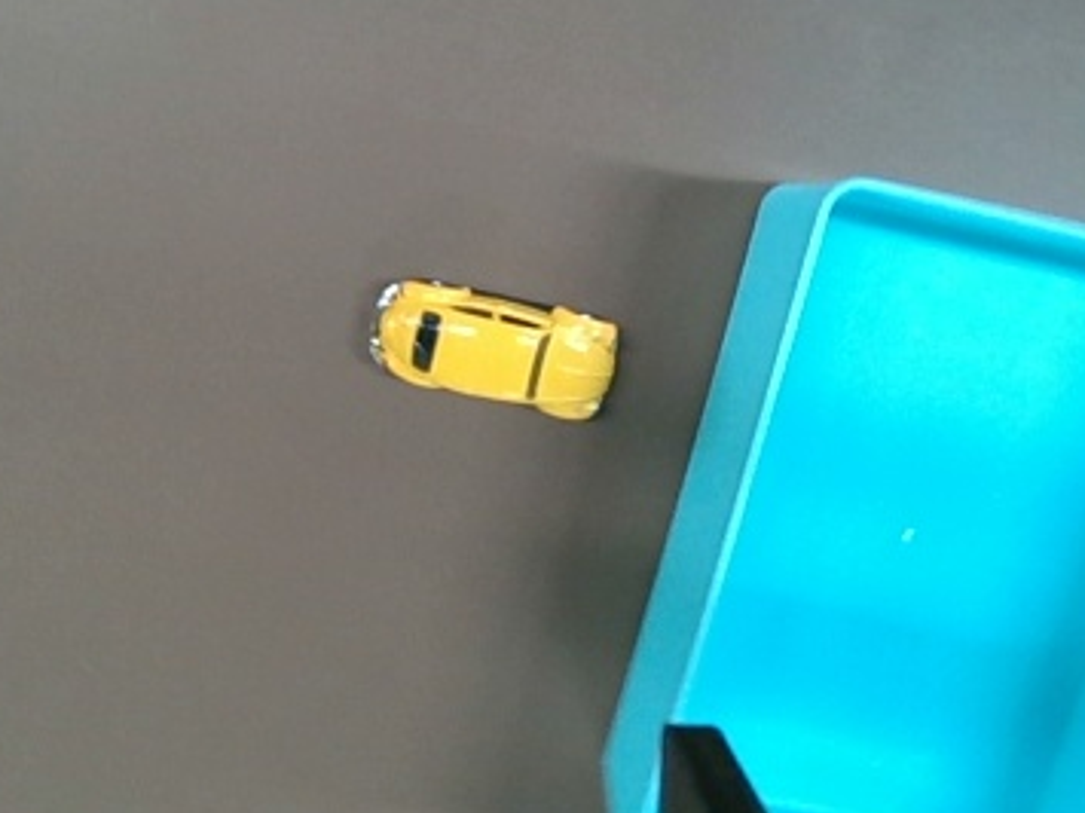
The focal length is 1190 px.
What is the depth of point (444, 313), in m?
0.513
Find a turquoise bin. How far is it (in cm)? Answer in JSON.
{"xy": [1022, 511], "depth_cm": 55.9}
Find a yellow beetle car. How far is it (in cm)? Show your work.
Position in the image: (450, 337)
Endpoints: (373, 319), (611, 374)
Span in pixels = √((611 - 373)² + (374 - 319)²) = 244 px
Actual span ≈ 10.9 cm
Depth = focal length · actual span / span in pixels = 1190 · 10.9 / 244 = 53.2 cm
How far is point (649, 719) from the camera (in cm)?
50.2
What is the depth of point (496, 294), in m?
0.538
